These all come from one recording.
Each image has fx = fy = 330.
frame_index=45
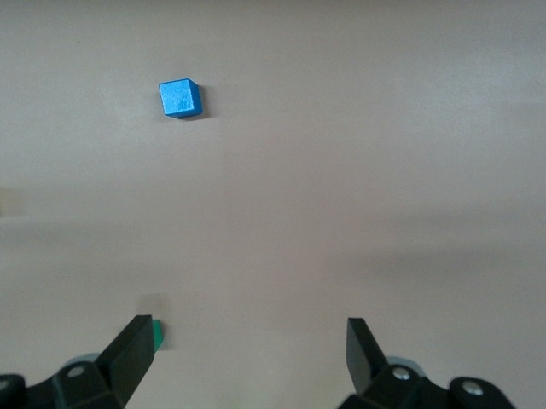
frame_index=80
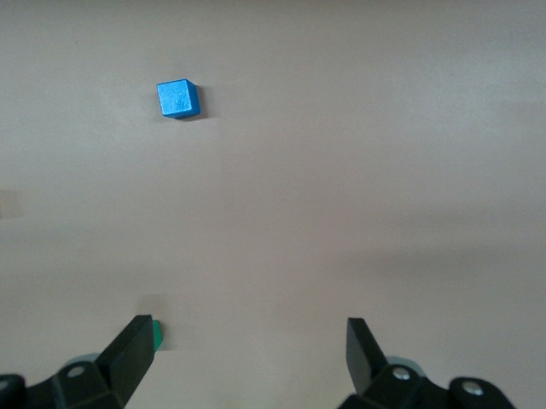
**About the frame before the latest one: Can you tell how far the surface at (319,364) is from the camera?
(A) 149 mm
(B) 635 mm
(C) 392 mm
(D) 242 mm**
B

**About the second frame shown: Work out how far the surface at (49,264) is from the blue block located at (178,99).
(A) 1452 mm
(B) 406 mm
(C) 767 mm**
B

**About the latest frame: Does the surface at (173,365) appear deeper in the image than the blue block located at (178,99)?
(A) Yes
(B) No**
A

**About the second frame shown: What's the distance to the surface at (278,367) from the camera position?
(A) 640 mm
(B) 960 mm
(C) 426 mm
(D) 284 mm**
A

